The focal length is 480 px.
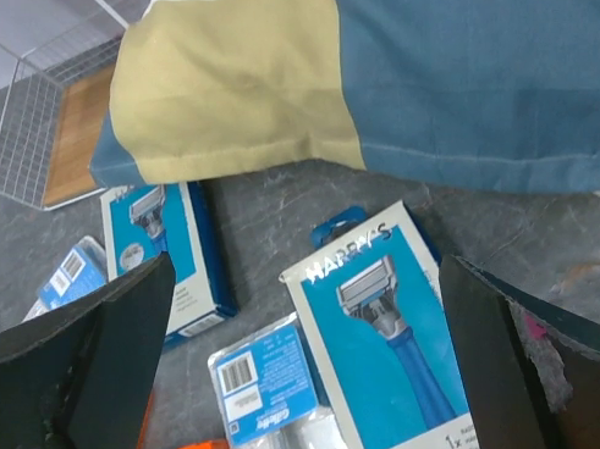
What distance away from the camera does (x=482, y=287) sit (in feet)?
0.38

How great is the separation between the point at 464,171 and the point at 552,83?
0.07 metres

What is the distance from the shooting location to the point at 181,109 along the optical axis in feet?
1.11

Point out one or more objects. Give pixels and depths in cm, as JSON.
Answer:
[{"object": "blue-and-beige checked pillow", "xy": [436, 40], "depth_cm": 25.2}, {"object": "blue box", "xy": [187, 233], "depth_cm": 45.0}]

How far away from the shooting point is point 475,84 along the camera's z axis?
0.838 ft

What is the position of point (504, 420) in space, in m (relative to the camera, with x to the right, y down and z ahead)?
(0.044, 0.042, 0.103)

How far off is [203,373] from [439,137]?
28.9 cm

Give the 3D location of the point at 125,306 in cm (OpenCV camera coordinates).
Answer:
(-4.1, 1.9, 11.3)

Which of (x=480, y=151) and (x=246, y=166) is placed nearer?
(x=480, y=151)

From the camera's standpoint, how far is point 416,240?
34.2 centimetres

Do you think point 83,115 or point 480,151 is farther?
point 83,115

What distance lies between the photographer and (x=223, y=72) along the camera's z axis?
12.35 inches

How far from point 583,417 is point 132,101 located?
343mm

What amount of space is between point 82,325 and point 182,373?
370 mm

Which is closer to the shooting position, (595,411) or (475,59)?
(595,411)

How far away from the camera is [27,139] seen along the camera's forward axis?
702 millimetres

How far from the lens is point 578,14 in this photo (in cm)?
22.3

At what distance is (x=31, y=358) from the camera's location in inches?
3.05
